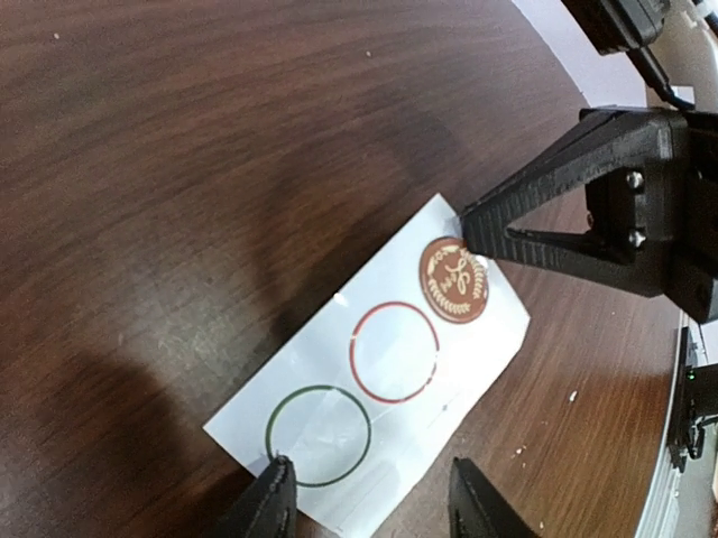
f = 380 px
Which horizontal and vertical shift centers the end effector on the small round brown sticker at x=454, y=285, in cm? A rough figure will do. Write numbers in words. Right by three centimetres, up by three centimetres.
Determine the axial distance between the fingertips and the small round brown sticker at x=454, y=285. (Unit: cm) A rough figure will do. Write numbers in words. Six centimetres.
